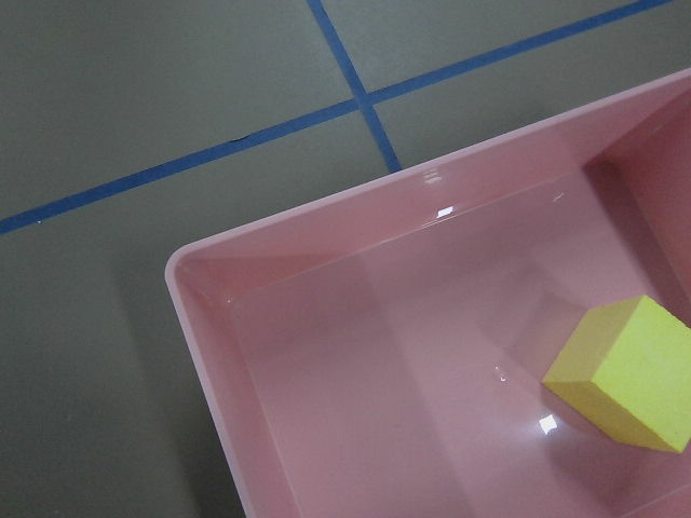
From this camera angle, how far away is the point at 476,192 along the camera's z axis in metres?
0.325

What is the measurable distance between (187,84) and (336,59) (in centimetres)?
11.2

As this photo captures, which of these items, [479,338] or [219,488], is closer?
[219,488]

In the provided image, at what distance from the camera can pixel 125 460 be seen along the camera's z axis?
1.015ft

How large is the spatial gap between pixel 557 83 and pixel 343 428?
301 millimetres

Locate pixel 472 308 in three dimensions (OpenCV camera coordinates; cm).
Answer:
(8.5, 3.2, 33.8)

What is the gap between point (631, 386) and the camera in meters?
0.274

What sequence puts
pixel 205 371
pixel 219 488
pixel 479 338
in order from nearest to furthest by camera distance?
1. pixel 205 371
2. pixel 219 488
3. pixel 479 338

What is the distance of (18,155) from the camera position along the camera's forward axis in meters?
0.349

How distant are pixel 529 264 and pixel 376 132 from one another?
144 mm

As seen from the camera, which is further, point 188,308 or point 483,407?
point 483,407

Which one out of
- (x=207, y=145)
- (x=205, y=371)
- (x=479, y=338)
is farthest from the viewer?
(x=207, y=145)

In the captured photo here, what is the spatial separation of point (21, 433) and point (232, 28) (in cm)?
31.5

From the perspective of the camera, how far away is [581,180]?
363 mm

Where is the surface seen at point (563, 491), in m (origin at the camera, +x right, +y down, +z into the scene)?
(0.137, 0.145, 0.315)

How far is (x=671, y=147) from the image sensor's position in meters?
0.324

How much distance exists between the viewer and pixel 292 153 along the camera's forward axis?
360 millimetres

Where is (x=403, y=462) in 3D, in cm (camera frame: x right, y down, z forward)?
(3.6, 12.6, 31.4)

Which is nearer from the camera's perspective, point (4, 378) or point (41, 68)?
point (4, 378)

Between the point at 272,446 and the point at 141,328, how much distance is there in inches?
4.49

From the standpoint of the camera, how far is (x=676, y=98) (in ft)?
0.993

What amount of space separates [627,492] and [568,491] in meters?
0.039

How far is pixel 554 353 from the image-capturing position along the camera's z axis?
334mm
